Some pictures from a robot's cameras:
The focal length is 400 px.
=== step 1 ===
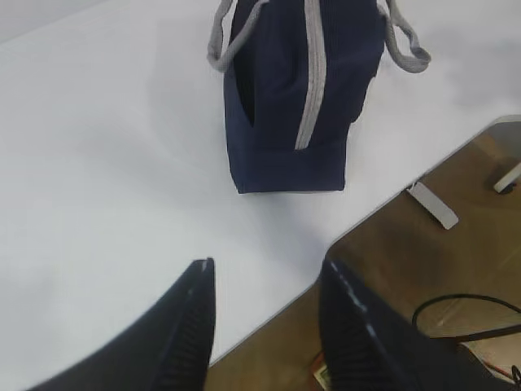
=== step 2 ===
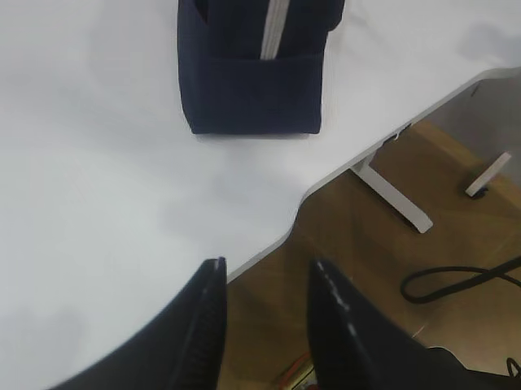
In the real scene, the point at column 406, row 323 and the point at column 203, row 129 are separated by 0.932 meters, point to point.
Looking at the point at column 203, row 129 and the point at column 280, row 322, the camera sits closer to the point at column 203, row 129.
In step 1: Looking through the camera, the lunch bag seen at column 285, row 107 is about 0.365 meters away.
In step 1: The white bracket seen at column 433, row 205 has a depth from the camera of 1.328 meters.
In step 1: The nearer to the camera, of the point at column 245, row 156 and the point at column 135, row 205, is the point at column 245, row 156.
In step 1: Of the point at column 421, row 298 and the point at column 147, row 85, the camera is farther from the point at column 421, row 298.
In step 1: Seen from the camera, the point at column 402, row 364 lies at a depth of 0.067 meters.
